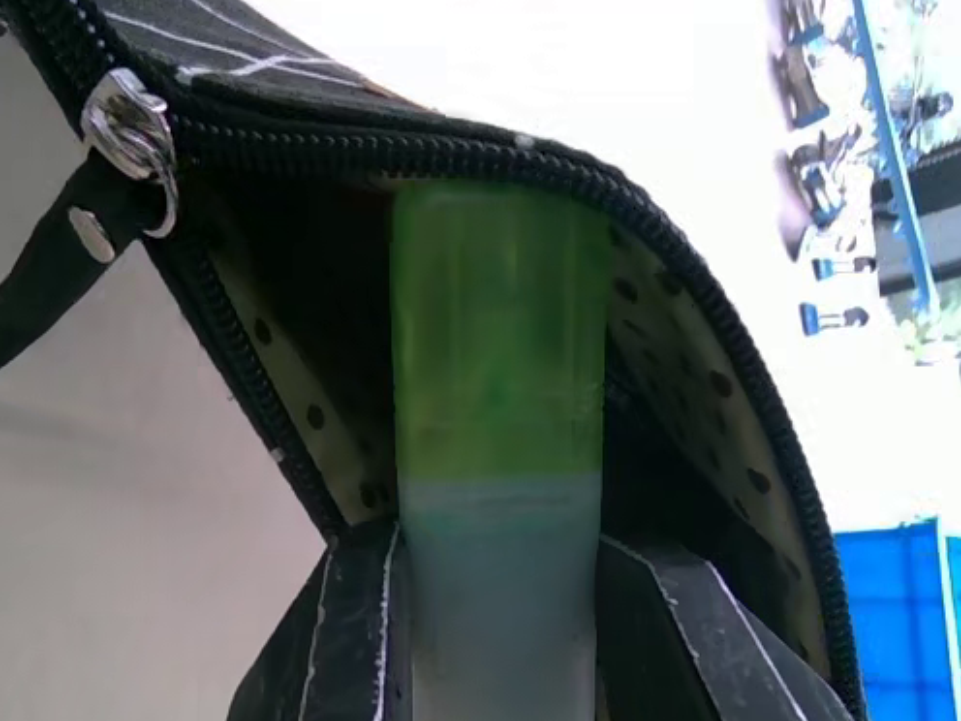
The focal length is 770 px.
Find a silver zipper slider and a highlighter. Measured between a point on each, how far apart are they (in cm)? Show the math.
Silver zipper slider: pixel (121, 123), depth ~ 7.5 cm
Highlighter: pixel (496, 654), depth ~ 8.9 cm
Offset across the image ~ 6.8 cm
Depth offset = 8.9 - 7.5 = 1.4 cm
Straight-line distance = sqrt(offset across the image**2 + depth offset**2) = sqrt(6.8**2 + 1.4**2) = 6.9 cm
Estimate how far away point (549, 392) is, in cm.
8.4
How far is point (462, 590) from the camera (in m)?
0.088
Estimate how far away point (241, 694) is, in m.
0.064
